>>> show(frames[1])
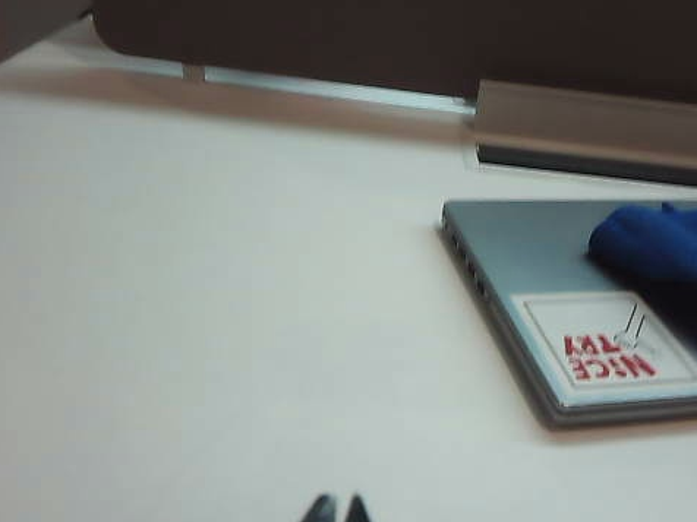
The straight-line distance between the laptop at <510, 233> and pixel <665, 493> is 22.8 cm.
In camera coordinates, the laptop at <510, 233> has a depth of 49.9 cm.
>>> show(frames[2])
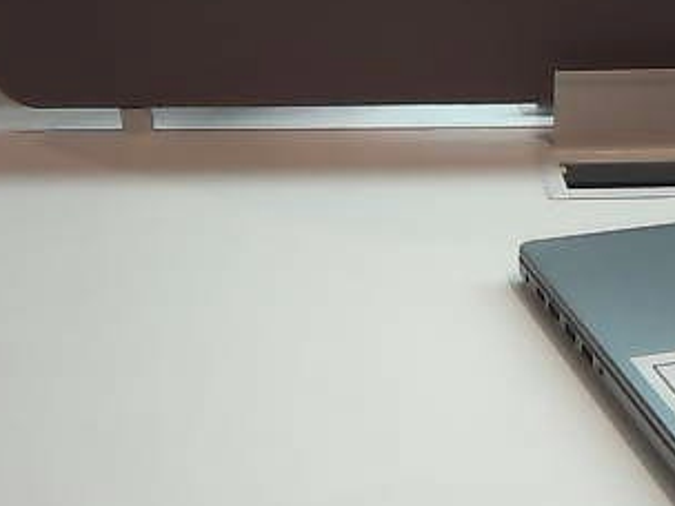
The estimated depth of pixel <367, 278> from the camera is 57.2 cm.
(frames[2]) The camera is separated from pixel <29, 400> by 47.1 cm.
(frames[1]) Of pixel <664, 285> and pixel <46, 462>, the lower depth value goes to pixel <46, 462>.
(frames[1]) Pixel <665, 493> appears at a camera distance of 31.8 cm.
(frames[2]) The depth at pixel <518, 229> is 62.8 cm.
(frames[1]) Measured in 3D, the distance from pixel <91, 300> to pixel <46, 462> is 13.2 cm.
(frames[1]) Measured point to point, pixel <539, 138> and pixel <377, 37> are 21.9 cm apart.
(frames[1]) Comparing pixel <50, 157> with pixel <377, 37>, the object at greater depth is pixel <377, 37>.
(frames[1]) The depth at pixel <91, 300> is 42.8 cm.
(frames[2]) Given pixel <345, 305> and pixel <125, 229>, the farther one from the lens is pixel <125, 229>.
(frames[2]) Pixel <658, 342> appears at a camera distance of 43.6 cm.
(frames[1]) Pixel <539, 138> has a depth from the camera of 75.4 cm.
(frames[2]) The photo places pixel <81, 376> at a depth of 48.8 cm.
